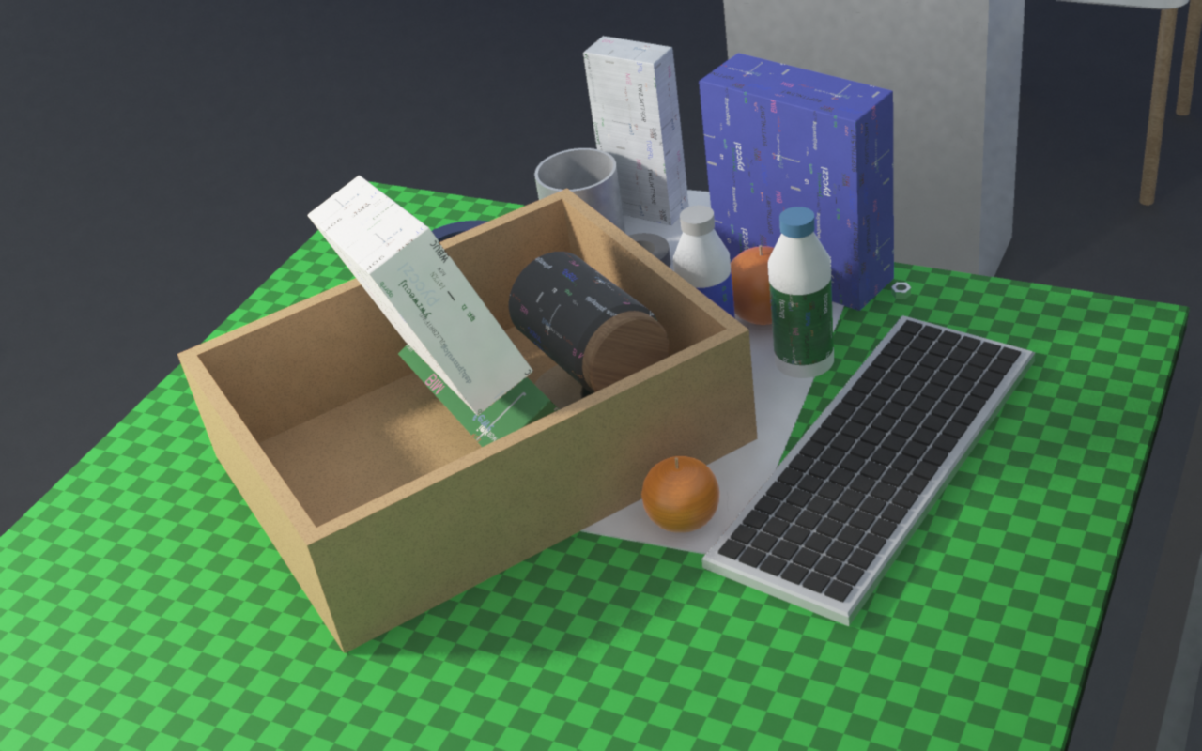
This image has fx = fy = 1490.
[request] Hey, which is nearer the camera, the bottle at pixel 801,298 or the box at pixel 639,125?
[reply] The bottle.
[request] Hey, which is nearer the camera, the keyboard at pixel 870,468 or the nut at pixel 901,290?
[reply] The keyboard.
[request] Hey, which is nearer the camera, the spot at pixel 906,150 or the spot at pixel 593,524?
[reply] The spot at pixel 593,524.
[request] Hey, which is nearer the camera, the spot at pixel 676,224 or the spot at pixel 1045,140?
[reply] The spot at pixel 676,224.
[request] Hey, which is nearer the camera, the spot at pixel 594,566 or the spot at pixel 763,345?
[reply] The spot at pixel 594,566.
